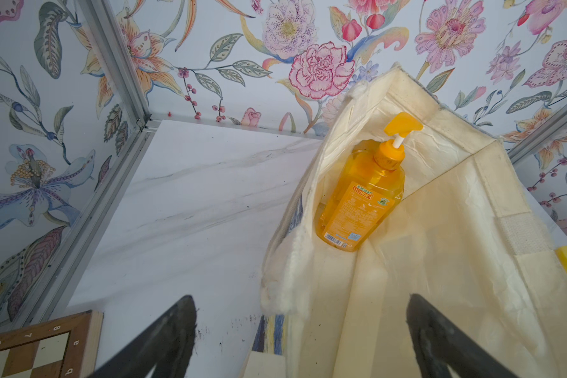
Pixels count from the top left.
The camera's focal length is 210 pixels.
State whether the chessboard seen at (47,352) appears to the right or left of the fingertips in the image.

left

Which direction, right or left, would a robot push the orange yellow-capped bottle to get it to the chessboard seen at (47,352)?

left

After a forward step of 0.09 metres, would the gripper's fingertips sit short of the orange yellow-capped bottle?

yes

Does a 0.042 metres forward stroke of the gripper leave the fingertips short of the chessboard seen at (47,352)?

yes

